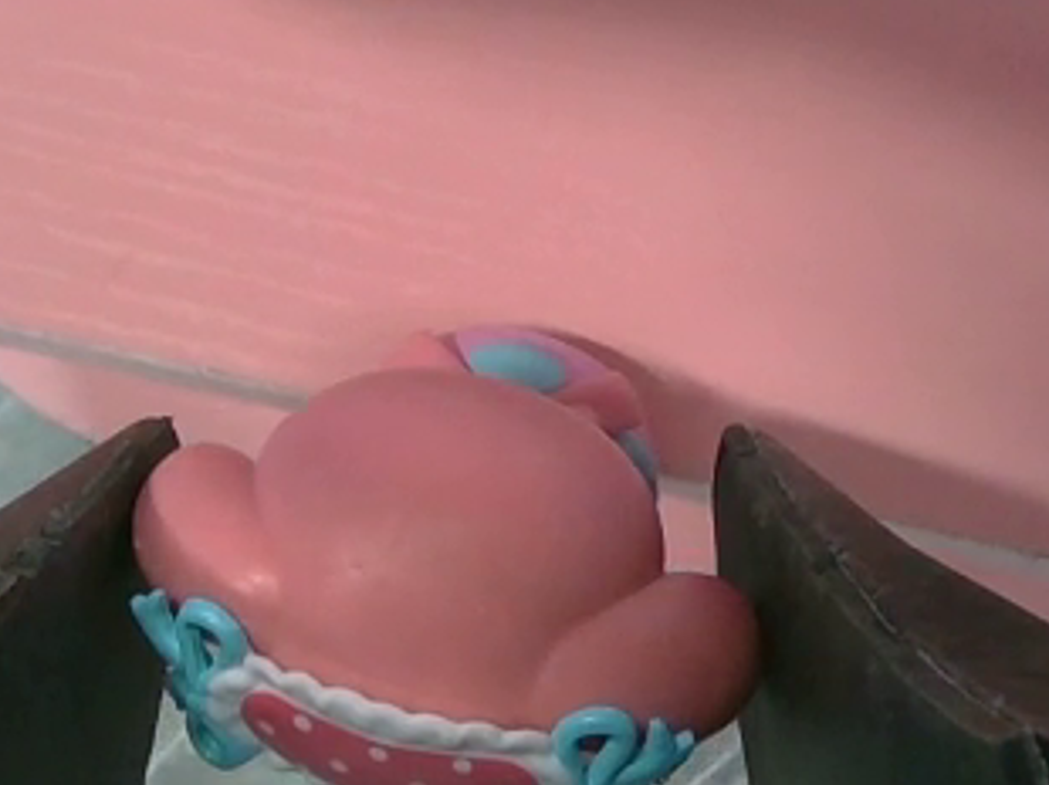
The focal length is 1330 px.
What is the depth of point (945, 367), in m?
0.165
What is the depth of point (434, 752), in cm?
11.0
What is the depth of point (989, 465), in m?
0.161
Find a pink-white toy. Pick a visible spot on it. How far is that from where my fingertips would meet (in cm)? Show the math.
Where the fingertips would meet: at (448, 463), depth: about 14.9 cm
Pink-white toy: at (421, 600), depth: about 11.0 cm
Forward = object depth - fingertip depth = 11.0 - 14.9 = -3.9 cm
Right of the fingertips: about -0.1 cm
Down from the fingertips: about 0.7 cm
Straight-line distance = sqrt(forward^2 + right^2 + down^2) = sqrt((-3.9)^2 + (-0.1)^2 + 0.7^2) = 4.0 cm
